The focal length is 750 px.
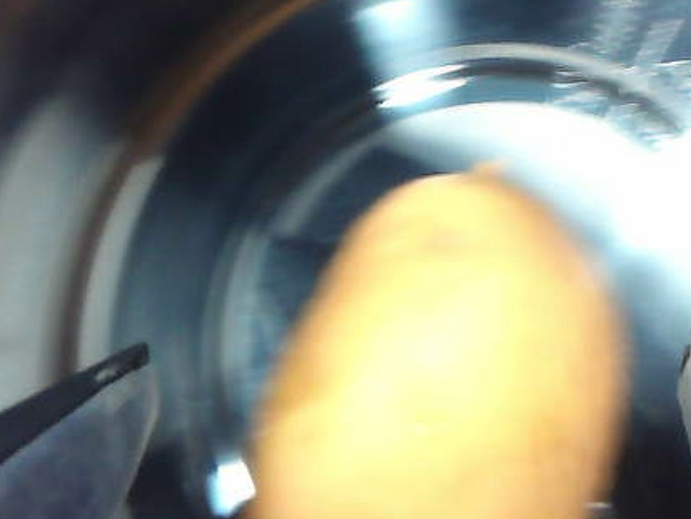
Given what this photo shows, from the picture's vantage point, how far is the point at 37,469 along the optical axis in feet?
0.317

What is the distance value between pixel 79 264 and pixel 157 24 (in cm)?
5.4

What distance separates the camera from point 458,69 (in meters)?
0.188

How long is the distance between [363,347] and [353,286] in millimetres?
12

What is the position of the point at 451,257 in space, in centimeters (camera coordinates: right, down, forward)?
(1.7, 0.0, 11.9)

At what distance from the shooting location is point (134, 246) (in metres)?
0.176

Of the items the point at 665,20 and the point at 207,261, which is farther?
the point at 207,261

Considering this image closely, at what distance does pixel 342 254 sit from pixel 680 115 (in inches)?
3.75

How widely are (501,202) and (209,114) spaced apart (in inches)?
3.15

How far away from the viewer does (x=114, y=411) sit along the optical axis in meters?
0.113

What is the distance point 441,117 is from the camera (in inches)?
7.69

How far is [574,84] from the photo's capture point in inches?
7.18

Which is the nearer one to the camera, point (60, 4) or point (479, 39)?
point (60, 4)

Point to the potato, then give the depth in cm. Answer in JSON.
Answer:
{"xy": [441, 406], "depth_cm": 11.1}

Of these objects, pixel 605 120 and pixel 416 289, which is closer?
pixel 416 289

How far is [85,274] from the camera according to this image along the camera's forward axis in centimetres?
16.9

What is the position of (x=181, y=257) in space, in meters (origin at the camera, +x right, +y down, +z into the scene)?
(-0.039, -0.001, 0.183)

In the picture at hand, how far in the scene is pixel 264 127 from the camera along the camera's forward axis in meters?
0.185
